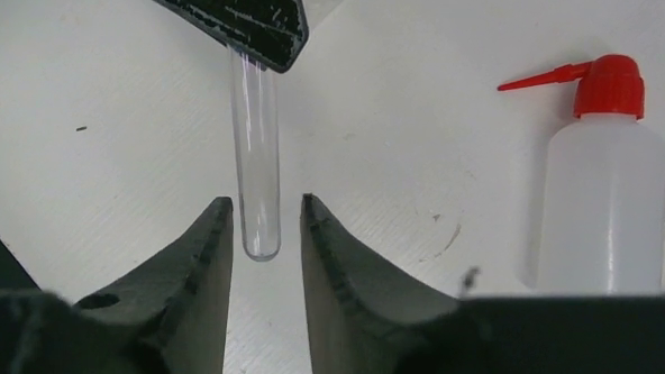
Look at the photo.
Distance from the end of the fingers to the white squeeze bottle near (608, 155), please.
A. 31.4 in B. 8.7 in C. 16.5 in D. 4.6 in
B

